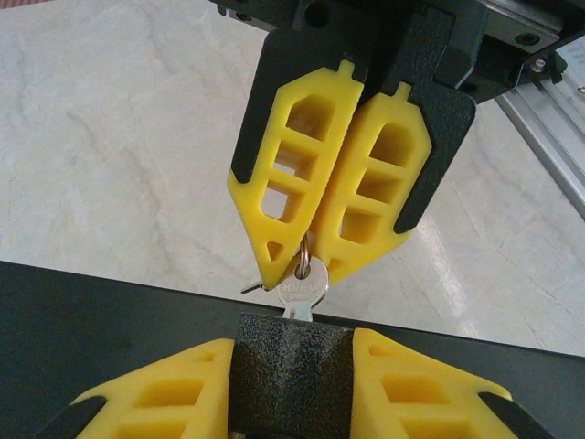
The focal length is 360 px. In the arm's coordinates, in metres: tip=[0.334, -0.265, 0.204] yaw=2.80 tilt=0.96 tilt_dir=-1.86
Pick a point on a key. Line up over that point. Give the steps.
Key: pixel (299, 294)
Going straight down, the gripper lands at: (290, 356)
Offset right in the image ≈ 0.003 m
Offset up in the image ≈ 0.017 m
Image right, in the arm's axes = (cos(yaw), sin(yaw)) = (cos(2.80), sin(2.80)) = (-0.942, 0.335)
Image up, in the arm's axes = (-sin(yaw), cos(yaw)) = (-0.335, -0.942)
Move = offset right × image right + offset up × image up = 0.003 × (-0.942, 0.335) + 0.017 × (-0.335, -0.942) = (-0.009, -0.015) m
New position = tip + move = (0.334, -0.265) + (-0.009, -0.015) = (0.325, -0.280) m
Length of the move = √((-0.009)² + (-0.015)²) = 0.017 m
Lined up already (within 0.02 m)? 0.017 < 0.02, so yes
